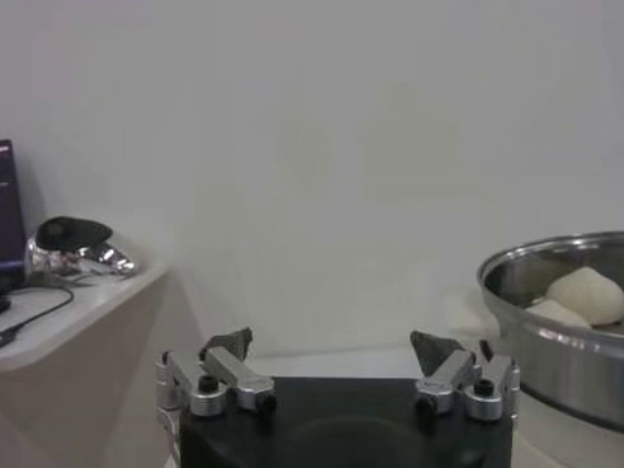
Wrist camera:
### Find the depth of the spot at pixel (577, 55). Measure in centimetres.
63 cm.

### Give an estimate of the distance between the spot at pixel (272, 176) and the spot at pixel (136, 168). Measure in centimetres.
24 cm.

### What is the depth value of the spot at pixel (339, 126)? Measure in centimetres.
68 cm.

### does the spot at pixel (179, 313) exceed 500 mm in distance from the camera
Yes.

